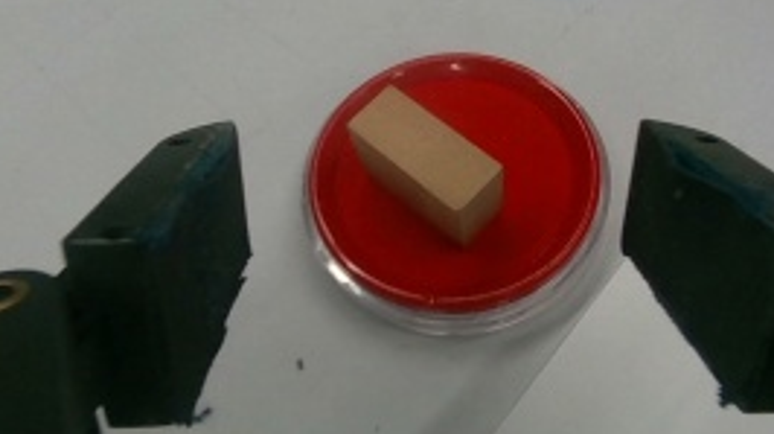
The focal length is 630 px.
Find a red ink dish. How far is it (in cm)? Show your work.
Pixel: (452, 289)
Opposite edges: (306, 198), (606, 188)
Size in the image = √((606 − 306)² + (198 − 188)²) = 300 px
Actual size ≈ 7.7 cm
Depth = focal length × actual size / size in the image = 630 × 7.7 / 300 = 16.2 cm
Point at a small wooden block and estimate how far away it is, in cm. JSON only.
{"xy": [423, 161], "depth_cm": 14.0}
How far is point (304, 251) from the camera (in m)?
0.175
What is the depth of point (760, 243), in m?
0.077
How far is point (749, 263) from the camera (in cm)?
8.0
